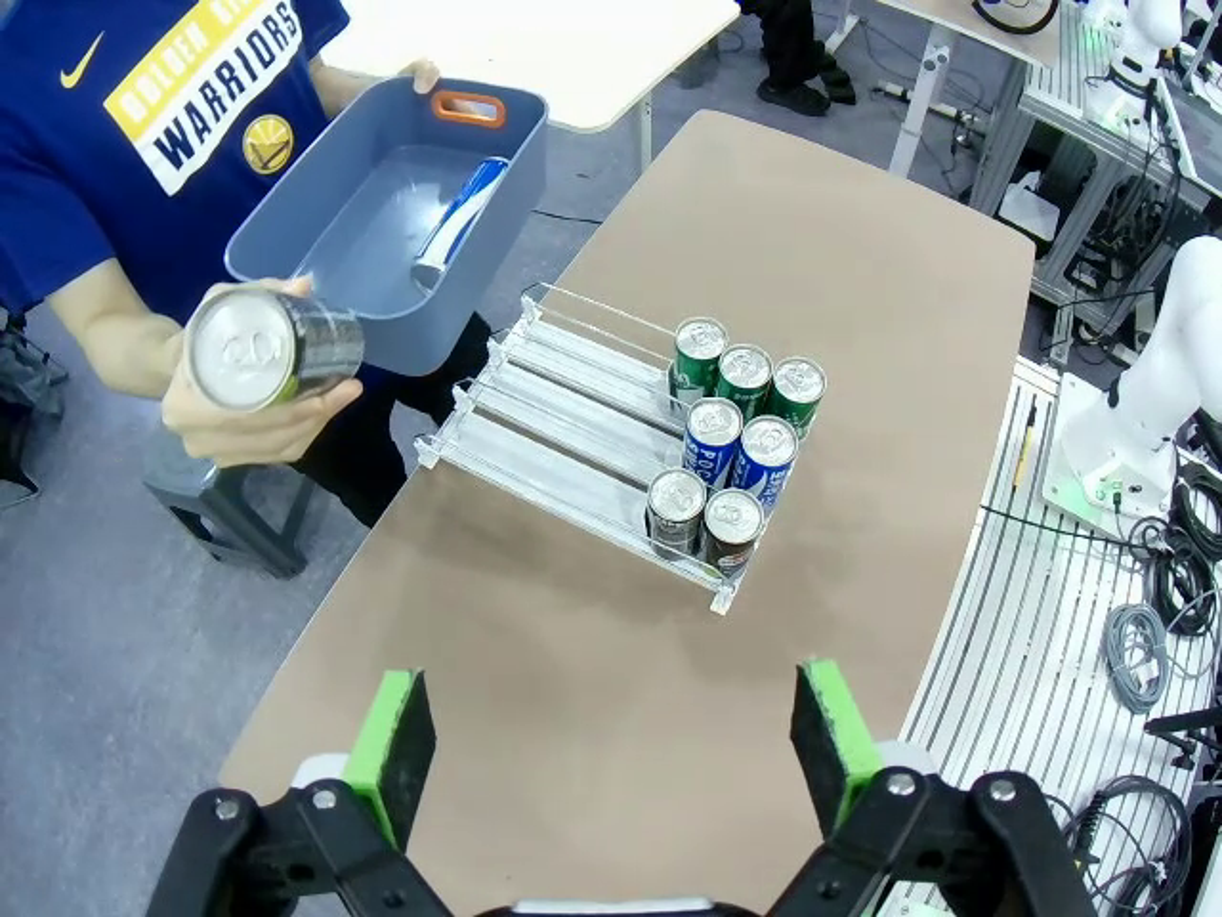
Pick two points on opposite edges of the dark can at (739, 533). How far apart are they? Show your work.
True size ≈ 5.0 cm
Endpoints: (703, 533), (760, 533)
Size in the image = 760 - 703 = 57 px
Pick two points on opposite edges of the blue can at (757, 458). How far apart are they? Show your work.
True size ≈ 5.1 cm
Endpoints: (737, 452), (790, 469)
Size in the image = sqrt((790 - 737)^2 + (469 - 452)^2) = 56 px
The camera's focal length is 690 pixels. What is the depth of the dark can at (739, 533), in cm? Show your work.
Depth = focal length * true size / size in the image = 690 * 5.0 / 57 = 60.5 cm
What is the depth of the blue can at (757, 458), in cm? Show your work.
Depth = focal length * true size / size in the image = 690 * 5.1 / 56 = 62.8 cm
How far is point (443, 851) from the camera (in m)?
0.581
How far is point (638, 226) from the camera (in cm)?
91.5
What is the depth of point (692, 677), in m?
0.653
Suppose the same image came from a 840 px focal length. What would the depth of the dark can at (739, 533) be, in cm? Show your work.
Depth = focal length * true size / size in the image = 840 * 5.0 / 57 = 73.7 cm
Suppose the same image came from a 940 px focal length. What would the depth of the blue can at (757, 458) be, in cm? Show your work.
Depth = focal length * true size / size in the image = 940 * 5.1 / 56 = 85.6 cm
